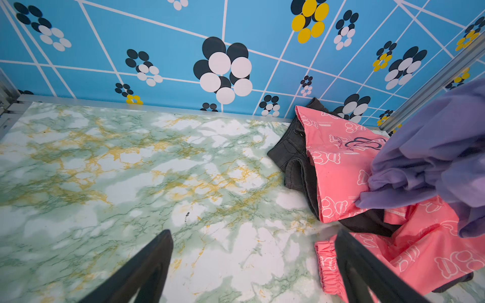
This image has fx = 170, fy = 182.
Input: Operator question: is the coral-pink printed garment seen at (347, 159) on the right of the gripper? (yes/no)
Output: Yes.
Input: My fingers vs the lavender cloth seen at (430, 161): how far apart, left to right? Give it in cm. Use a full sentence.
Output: To line the gripper up with the lavender cloth seen at (430, 161), it needs to move 27.6 centimeters to the right.
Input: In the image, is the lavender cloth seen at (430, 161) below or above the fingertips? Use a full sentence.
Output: The lavender cloth seen at (430, 161) appears above the fingertips in the image.
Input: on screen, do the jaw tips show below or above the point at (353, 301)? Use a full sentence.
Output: In the picture, the jaw tips are above the point at (353, 301).
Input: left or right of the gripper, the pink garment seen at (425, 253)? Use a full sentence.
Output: Measured against the claw, the pink garment seen at (425, 253) lies right.
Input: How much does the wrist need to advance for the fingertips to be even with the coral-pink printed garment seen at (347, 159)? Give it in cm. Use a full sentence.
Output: Along where the gripper points, the separation between its tips and the coral-pink printed garment seen at (347, 159) is 26.2 centimeters.
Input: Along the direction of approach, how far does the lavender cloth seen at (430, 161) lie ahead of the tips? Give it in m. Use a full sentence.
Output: The fingertips would come level with the lavender cloth seen at (430, 161) after a forward move of 0.154 meters.
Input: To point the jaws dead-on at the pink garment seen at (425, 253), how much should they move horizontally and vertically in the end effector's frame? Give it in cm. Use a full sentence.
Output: The gripper should go 32.2 centimeters to the right and 22.6 centimeters down.
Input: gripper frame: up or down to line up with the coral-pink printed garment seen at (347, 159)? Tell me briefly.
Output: Move down.
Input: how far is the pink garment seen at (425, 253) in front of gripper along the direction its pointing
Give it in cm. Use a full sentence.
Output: Along the gripper's pointing direction, the pink garment seen at (425, 253) lies ahead of the fingertips by 12.8 centimeters.
